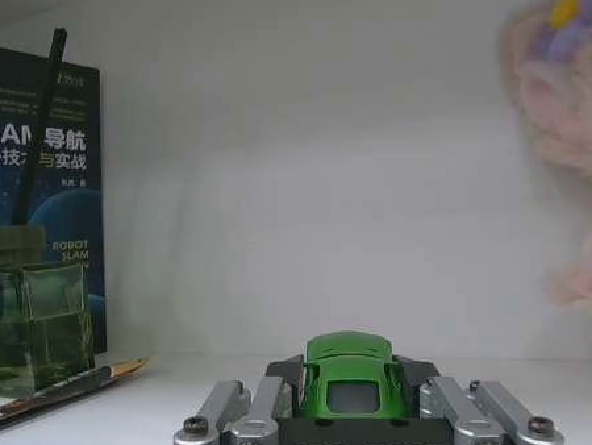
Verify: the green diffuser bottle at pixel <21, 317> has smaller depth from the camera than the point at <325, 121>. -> Yes.
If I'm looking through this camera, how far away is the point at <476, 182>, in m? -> 0.360 metres.
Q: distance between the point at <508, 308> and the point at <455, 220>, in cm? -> 7.3 centimetres.
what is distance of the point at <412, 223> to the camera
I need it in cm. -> 38.1 centimetres.
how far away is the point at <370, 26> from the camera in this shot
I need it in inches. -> 15.4 inches.
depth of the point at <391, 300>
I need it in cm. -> 38.8 centimetres.
